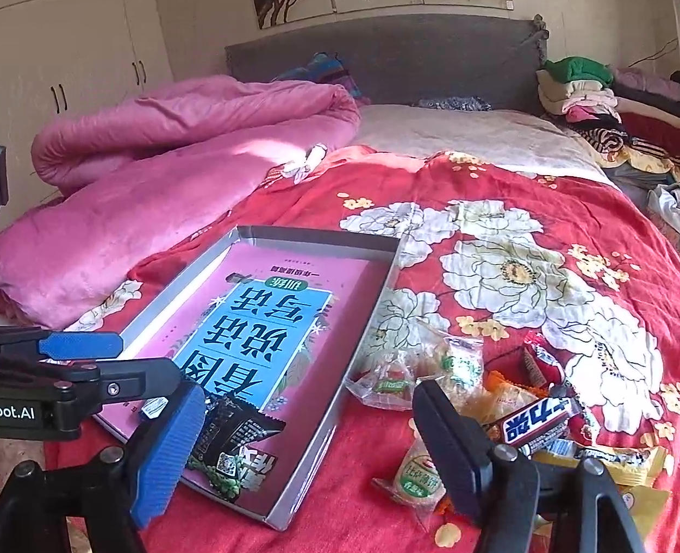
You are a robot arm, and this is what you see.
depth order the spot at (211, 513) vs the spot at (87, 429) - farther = spot at (87, 429)
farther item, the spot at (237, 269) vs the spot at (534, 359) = spot at (237, 269)
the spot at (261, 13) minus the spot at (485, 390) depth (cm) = 165.4
